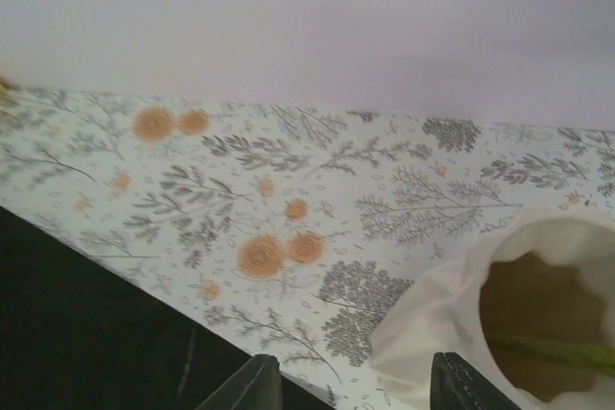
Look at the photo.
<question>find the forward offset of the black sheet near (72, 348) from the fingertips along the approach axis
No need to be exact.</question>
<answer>0.18 m</answer>
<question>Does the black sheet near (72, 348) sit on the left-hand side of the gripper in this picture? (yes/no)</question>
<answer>Yes</answer>
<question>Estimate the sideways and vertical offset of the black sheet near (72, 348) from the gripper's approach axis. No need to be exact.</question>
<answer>Left 0.24 m and down 0.16 m</answer>
